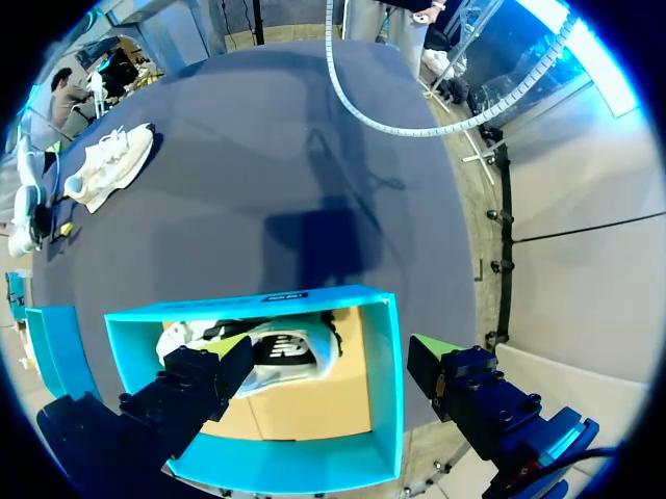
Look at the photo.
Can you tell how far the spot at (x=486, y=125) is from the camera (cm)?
Approximately 122.1 centimeters
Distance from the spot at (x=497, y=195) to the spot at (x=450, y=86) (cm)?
Approximately 97.2 centimeters
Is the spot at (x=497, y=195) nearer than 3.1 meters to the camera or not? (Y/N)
Y
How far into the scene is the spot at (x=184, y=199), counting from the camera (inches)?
Approximately 12.8 inches
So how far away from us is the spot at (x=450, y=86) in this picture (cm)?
Approximately 120.0 centimeters
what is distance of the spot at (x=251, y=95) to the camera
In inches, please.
Approximately 13.9 inches
